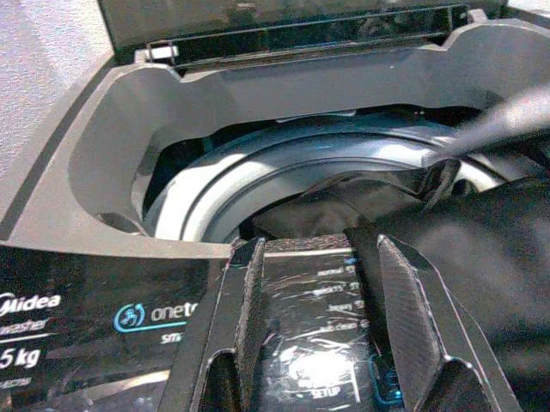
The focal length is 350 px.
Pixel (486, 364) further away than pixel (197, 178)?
No.

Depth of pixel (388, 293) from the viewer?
Approximately 0.101 m.

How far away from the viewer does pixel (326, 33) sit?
Maybe 0.368 m.

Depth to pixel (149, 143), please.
It's roughly 0.350 m from the lens.

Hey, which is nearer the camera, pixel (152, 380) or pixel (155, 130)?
pixel (152, 380)

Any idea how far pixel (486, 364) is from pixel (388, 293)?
I get 0.038 m.

